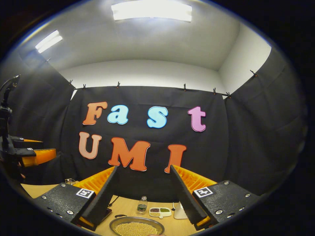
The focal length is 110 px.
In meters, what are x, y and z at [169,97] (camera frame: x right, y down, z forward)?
(0.112, -0.208, 0.938)

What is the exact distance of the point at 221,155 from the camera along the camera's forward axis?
74.7cm

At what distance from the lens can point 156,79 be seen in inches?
77.23

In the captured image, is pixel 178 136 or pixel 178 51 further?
pixel 178 51

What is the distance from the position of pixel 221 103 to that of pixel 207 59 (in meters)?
1.764

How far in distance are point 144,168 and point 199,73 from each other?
2.367 m

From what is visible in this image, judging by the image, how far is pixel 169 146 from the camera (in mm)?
779

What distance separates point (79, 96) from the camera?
924 millimetres

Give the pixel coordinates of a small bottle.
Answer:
[141, 205]

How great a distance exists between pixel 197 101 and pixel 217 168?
2.345 feet

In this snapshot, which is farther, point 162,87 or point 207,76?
point 207,76

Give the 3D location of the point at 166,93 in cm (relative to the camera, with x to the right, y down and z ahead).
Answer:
(8.5, -25.9, 96.0)

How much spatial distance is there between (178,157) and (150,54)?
7.970 ft

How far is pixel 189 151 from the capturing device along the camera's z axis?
0.765 m

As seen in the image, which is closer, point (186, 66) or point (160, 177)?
point (160, 177)

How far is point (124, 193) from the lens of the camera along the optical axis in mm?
651

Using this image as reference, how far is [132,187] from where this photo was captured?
0.677 meters

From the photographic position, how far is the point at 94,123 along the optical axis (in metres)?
0.851

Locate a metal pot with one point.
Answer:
[136,227]
